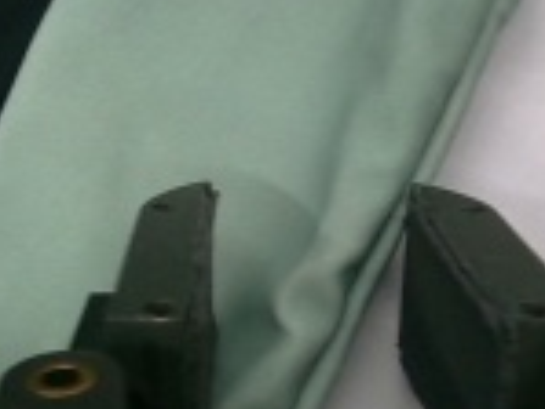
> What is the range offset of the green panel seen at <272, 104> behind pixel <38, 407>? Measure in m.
0.065
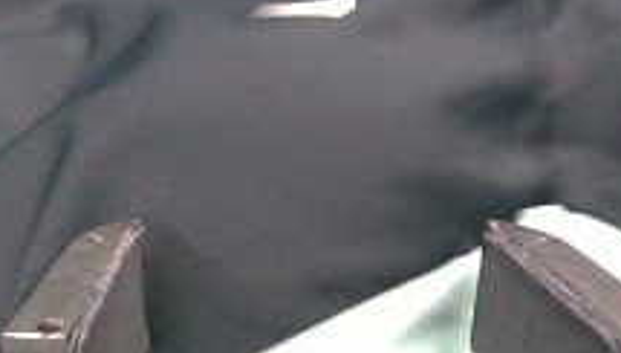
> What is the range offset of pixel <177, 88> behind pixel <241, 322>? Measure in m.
0.028
